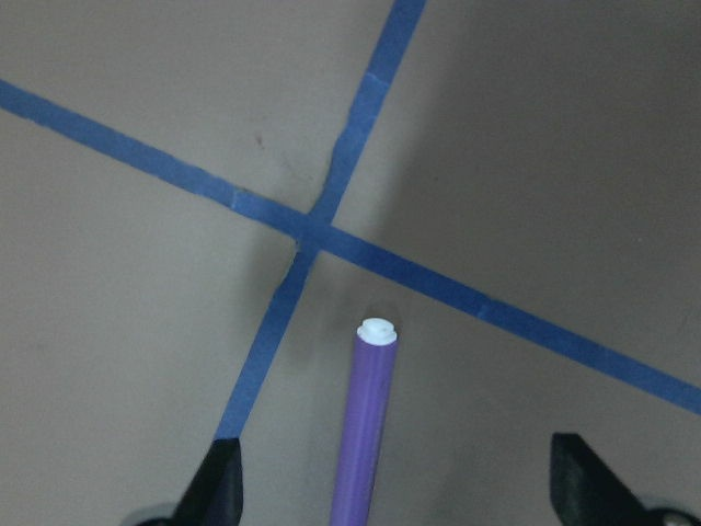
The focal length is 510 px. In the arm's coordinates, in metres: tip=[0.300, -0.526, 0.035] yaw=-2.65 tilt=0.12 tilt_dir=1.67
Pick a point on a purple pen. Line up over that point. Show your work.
Purple pen: at (376, 340)
Where the gripper would land: (390, 394)
Gap right in the image ≈ -0.006 m
Gap up in the image ≈ 0.023 m
Image right, in the arm's axes = (cos(yaw), sin(yaw)) = (cos(-2.65), sin(-2.65)) = (-0.882, -0.472)
Image up, in the arm's axes = (-sin(yaw), cos(yaw)) = (0.472, -0.882)
Move = gap right × image right + gap up × image up = -0.006 × (-0.882, -0.472) + 0.023 × (0.472, -0.882) = (0.016, -0.017) m
Goal = tip + move = (0.300, -0.526) + (0.016, -0.017) = (0.316, -0.543) m
Length of the move = √(0.016² + (-0.017)²) = 0.023 m
Lined up before the move (within 0.02 m)? 0.023 ≥ 0.02, so no
